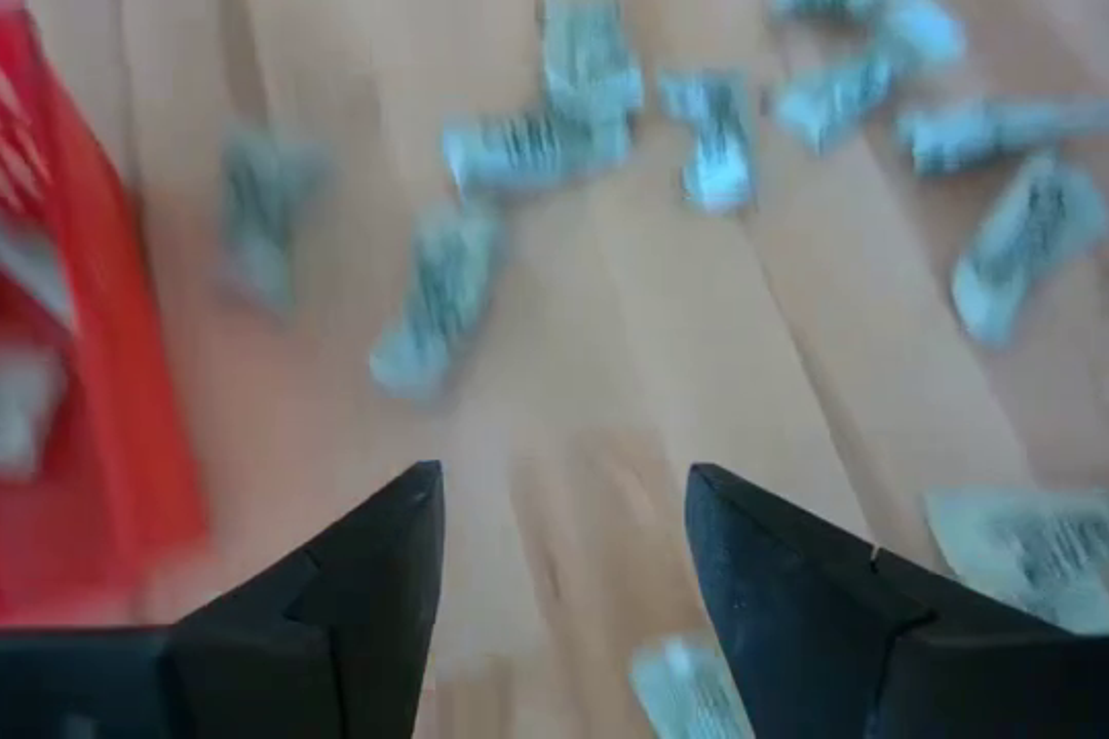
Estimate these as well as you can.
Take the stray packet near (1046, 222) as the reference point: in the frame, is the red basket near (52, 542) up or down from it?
Down
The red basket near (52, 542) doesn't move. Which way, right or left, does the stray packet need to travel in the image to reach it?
Left
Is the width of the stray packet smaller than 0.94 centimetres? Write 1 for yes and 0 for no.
0
